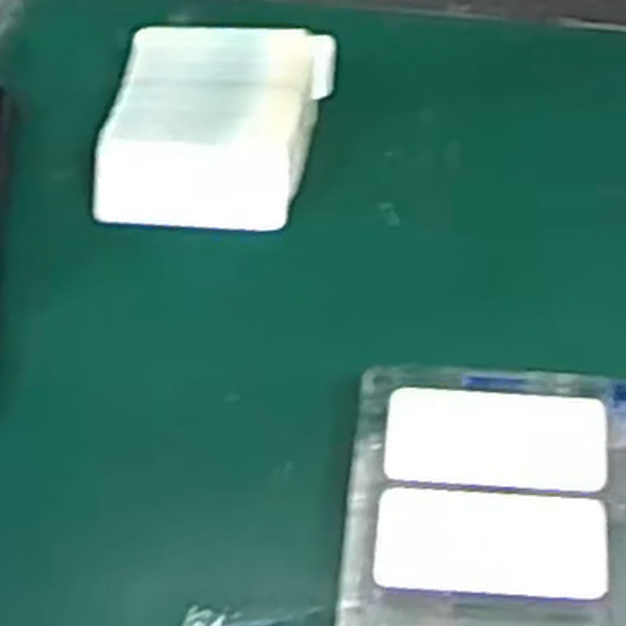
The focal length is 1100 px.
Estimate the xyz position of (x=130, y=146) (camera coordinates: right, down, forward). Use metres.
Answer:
(-0.081, -0.075, 0.500)

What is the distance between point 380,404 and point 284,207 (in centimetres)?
10.6

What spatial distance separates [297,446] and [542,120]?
19.3 centimetres

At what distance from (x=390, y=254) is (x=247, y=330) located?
7.3 centimetres

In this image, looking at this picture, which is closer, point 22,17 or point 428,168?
point 428,168

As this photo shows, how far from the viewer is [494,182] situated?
49.6cm

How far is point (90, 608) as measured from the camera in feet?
1.385

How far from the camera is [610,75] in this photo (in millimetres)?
511

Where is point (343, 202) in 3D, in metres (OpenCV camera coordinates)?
(0.014, -0.050, 0.494)

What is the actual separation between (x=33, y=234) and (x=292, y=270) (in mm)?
116

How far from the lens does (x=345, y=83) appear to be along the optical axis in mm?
523

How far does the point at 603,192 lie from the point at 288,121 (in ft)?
0.482

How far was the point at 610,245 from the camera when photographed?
0.482 m

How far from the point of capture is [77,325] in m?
0.474

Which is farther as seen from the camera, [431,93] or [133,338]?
[431,93]

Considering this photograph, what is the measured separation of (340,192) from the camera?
0.496m

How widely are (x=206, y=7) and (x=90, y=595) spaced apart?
0.294 metres

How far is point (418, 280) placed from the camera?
48.2 centimetres

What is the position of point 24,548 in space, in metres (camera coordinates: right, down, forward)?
(-0.108, 0.089, 0.435)

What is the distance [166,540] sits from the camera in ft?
1.413
